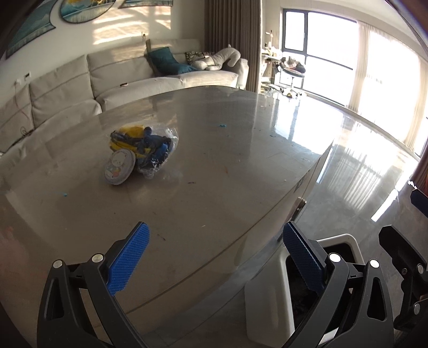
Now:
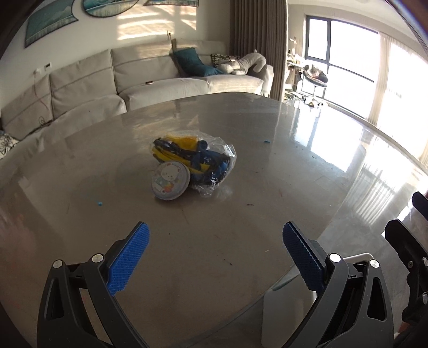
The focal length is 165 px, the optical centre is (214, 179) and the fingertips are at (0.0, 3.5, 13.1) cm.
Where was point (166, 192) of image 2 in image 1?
[114, 177]
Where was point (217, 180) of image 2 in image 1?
[158, 161]
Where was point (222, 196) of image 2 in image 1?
[165, 176]
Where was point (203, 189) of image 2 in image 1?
[147, 171]
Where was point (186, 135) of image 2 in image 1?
[136, 125]
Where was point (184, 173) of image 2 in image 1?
[129, 158]
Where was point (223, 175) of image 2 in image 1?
[164, 156]
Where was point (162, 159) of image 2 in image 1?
[115, 149]
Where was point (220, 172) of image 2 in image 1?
[160, 153]
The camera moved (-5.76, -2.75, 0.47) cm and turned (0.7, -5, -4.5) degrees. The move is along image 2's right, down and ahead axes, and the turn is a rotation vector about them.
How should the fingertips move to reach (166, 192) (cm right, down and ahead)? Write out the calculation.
Same point in image 1: (114, 177)
Lens distortion: too large to triangulate
Depth by eye ≈ 20.6 cm
Right of the camera ≈ -6.2 cm
Down from the camera ≈ 1.6 cm
From the fingertips = (right, down, depth) − fingertips = (-6.2, 1.6, 20.6) − (0.0, 3.5, 13.1) = (-6.2, -1.9, 7.5) cm
Between the fingers? no
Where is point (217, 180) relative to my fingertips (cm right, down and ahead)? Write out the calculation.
Same point in image 1: (158, 161)
Lens distortion: small
With the camera's turn undone = (158, 161) rotated by (-0.7, 5, 4.5) degrees = (175, 160)
Shift in x = 175 − 217 = -42 px
Pixels from centre = 175 − 214 = -39 px
Depth = (focal length × move right − pixels from centre × move ahead) ÷ shift = (165 × (-5.76) − (-39) × 0.47) ÷ (-42) = (-950.4 − (-18.33)) ÷ (-42) = -932.07 ÷ (-42) = 22.2 cm
Right of the camera = (x − centre x) × depth ÷ focal length = (217 − 214) × 22.2 ÷ 165 = 0.4 cm
Down from the camera = (y − centre y) × depth ÷ focal length = (180 − 179) × 22.2 ÷ 165 = 0.1 cm
From the fingertips = (right, down, depth) − fingertips = (0.4, 0.1, 22.2) − (0.0, 3.5, 13.1) = (0.4, -3.4, 9.1) cm
Between the fingers? no
